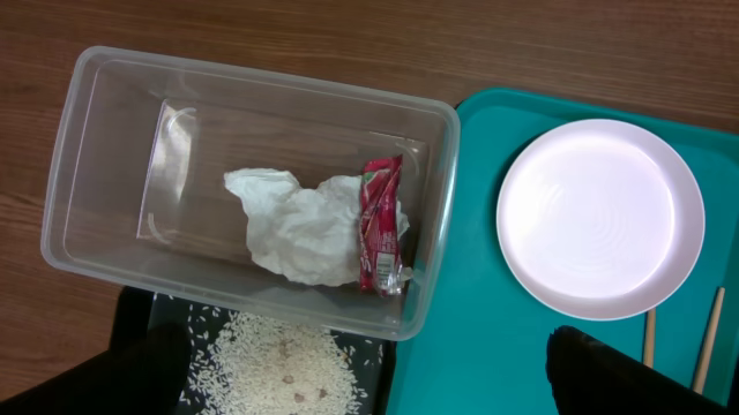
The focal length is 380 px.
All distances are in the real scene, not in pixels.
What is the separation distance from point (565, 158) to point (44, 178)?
55.1 centimetres

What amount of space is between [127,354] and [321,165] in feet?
1.060

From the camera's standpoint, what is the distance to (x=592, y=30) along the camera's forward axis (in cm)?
37.4

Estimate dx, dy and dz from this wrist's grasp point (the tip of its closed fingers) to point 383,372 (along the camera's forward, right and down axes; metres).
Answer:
(0.279, 0.014, 0.132)

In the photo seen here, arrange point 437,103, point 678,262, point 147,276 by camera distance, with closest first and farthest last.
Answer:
point 437,103 < point 147,276 < point 678,262

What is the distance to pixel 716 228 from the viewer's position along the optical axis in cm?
35.9

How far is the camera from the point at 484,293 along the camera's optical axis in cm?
37.2

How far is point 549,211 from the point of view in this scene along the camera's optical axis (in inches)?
14.43

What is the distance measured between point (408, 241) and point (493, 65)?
0.653 ft

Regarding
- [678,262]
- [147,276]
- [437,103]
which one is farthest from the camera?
[678,262]

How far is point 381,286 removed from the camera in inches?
13.32

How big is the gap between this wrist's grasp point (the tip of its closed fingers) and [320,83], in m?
0.240

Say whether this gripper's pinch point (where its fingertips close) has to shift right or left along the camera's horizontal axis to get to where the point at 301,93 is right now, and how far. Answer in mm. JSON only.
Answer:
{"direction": "left", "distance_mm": 57}

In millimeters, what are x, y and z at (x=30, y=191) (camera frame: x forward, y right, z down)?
(408, -374, -17)

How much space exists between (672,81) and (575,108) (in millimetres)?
104

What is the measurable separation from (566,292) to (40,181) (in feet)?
1.850

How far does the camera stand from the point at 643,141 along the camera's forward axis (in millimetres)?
346

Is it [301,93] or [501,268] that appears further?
[501,268]

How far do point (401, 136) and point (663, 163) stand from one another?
24.7 cm

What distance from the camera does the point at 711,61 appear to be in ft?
1.200

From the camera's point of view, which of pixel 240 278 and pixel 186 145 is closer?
pixel 240 278

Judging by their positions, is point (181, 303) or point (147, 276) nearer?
point (147, 276)

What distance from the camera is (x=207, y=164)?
397 mm

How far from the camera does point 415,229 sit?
0.371 metres

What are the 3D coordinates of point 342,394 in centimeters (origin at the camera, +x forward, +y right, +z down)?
(37.5, -2.9, 18.9)

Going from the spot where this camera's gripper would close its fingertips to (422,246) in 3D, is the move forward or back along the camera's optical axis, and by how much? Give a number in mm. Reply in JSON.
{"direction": "forward", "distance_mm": 243}

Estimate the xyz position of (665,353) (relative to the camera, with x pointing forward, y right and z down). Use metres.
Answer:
(0.357, 0.283, 0.141)
